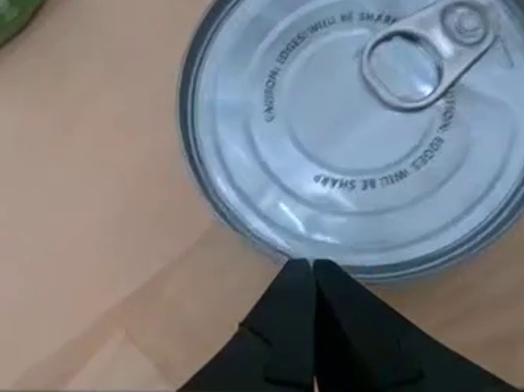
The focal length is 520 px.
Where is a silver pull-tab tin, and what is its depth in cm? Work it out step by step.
Pixel: (444, 37)
Edge pixels: (369, 86), (496, 22)
Size in the image = √((496 - 369)² + (86 - 22)²) = 142 px
Actual size ≈ 3.3 cm
Depth = focal length × actual size / size in the image = 520 × 3.3 / 142 = 12.1 cm
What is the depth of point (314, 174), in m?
0.122
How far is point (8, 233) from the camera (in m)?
0.161
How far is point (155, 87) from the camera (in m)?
0.162
